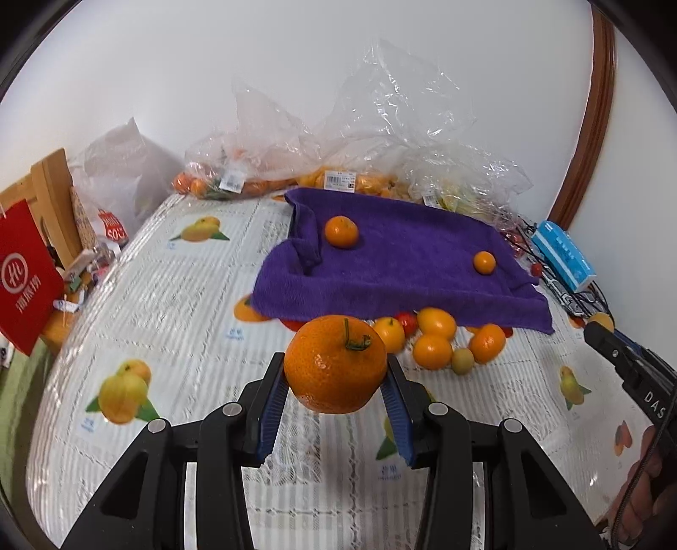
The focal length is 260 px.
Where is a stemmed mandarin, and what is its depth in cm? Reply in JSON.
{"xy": [335, 364], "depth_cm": 9.1}
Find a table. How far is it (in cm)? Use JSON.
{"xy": [178, 305], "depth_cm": 23.0}
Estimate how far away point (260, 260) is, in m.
0.29
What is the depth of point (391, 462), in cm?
15.7
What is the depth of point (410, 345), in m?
0.24
